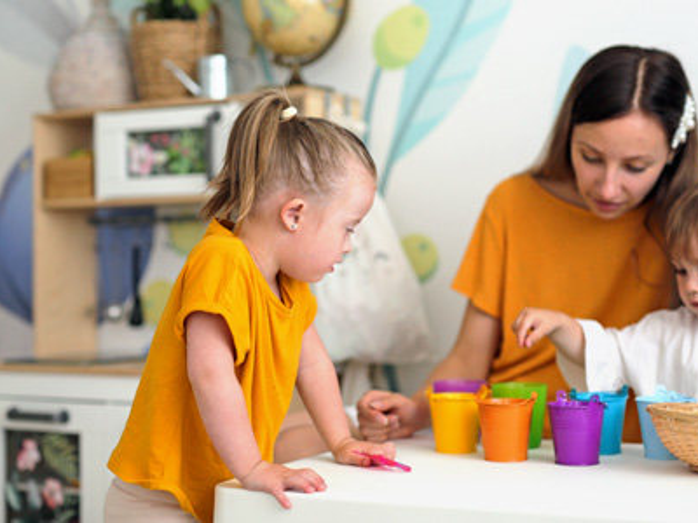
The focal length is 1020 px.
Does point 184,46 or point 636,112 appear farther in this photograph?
point 184,46

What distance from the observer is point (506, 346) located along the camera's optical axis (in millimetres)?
1976

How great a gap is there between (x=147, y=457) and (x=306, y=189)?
409 millimetres

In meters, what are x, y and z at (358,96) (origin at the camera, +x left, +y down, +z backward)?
(-0.03, -0.43, -2.68)

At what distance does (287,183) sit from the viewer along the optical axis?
4.39ft

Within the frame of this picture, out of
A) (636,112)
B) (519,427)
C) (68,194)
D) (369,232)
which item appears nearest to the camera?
(519,427)

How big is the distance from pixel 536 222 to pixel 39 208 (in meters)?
1.54

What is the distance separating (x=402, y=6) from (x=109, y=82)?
2.82 ft

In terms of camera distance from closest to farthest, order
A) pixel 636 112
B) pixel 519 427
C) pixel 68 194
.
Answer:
pixel 519 427 → pixel 636 112 → pixel 68 194

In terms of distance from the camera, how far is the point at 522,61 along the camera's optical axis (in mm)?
2474

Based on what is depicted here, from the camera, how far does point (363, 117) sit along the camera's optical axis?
267 centimetres

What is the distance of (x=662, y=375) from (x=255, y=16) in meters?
1.42

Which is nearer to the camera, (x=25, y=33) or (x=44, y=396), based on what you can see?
(x=44, y=396)

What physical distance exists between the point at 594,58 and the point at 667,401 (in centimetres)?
70

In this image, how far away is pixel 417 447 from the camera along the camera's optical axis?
4.92 ft

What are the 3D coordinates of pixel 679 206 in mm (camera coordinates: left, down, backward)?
(-555, -92, -1695)

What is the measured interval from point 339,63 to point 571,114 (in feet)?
3.27

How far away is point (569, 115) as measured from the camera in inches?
73.1

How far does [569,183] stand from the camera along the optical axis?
1.99 metres

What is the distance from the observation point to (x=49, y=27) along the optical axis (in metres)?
3.22

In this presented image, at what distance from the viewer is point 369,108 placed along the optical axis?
2.67 metres

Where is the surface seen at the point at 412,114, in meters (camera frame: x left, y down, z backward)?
(-0.16, -0.38, -2.61)
